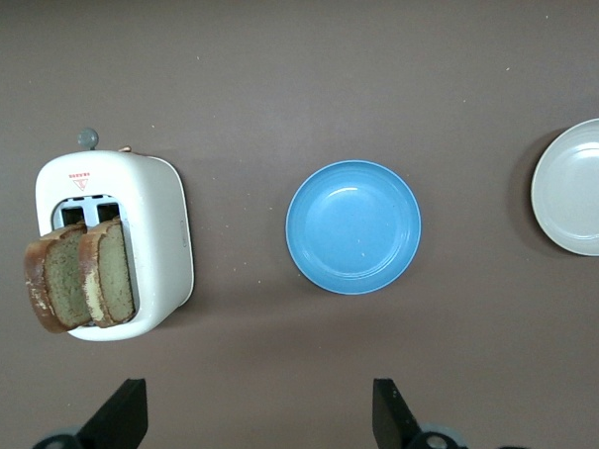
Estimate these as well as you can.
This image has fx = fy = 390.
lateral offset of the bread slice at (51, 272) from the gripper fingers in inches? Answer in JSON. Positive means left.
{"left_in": 8.7}
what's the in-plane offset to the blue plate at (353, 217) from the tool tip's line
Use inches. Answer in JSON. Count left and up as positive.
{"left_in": -4.4, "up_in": 2.5}
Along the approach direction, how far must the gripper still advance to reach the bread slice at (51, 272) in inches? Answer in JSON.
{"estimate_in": 8.4}
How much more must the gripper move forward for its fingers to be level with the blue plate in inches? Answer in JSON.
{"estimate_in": 16.6}
